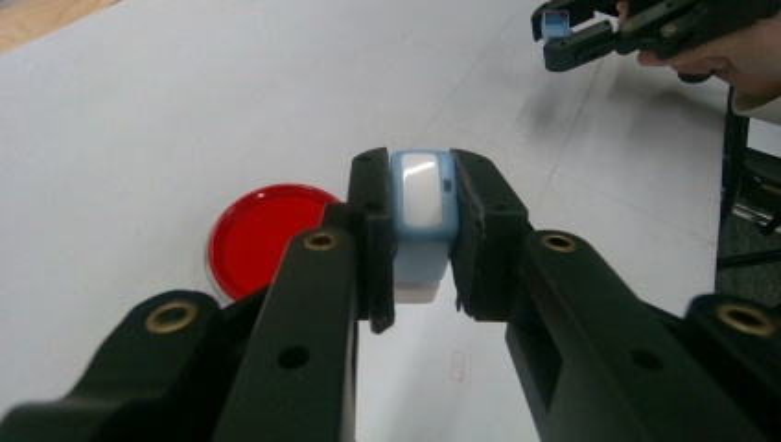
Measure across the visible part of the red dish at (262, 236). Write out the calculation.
Real size ≈ 7.1 cm
Edge pixels: (214, 286), (298, 184)
Apparent size = √((298 - 214)² + (286 - 184)²) = 132 px
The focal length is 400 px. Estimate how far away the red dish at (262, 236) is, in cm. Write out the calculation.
Distance = focal length · real size / apparent size = 400 · 7.1 / 132 = 21.5 cm
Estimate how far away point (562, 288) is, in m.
0.066
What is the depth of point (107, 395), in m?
0.047
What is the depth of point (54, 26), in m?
0.347
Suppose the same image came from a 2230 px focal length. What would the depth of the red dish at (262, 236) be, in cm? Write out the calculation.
Distance = focal length · real size / apparent size = 2230 · 7.1 / 132 = 119.9 cm
